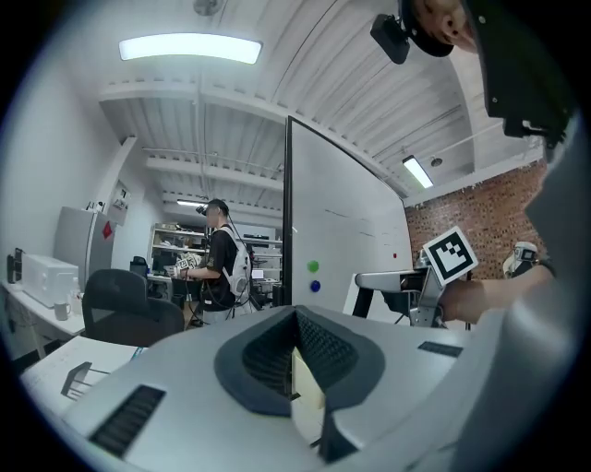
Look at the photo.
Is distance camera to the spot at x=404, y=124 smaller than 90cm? Nope.
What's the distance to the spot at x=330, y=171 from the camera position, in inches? About 19.6in.
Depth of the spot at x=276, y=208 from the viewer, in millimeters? About 4759mm.
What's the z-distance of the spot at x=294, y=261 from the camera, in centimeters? About 33.0cm.
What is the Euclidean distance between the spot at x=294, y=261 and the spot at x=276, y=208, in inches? About 180.3in.
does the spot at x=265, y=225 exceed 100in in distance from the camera Yep.
